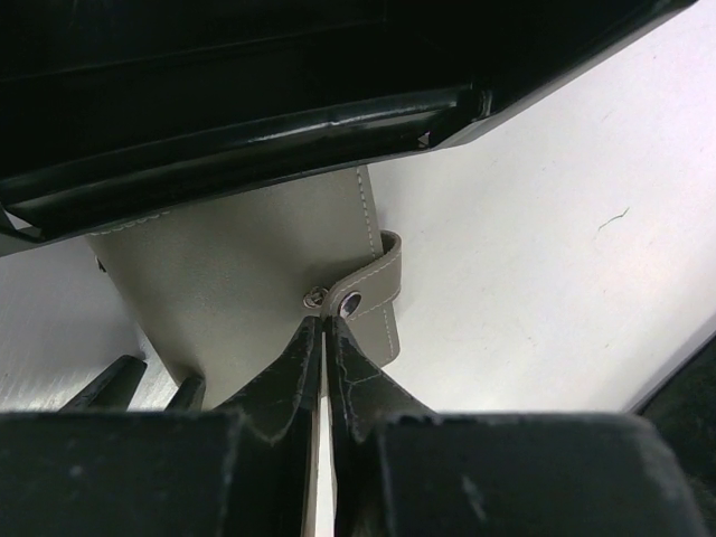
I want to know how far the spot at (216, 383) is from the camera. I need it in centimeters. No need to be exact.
16cm
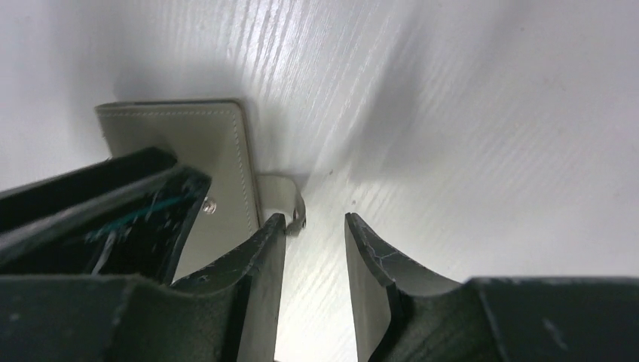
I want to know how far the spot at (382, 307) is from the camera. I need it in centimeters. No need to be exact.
6cm
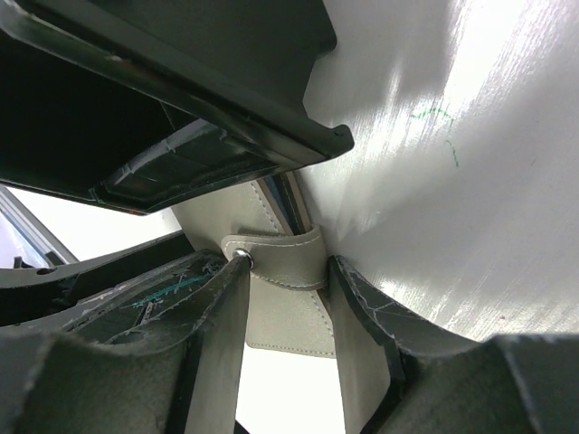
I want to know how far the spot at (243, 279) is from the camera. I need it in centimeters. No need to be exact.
13cm
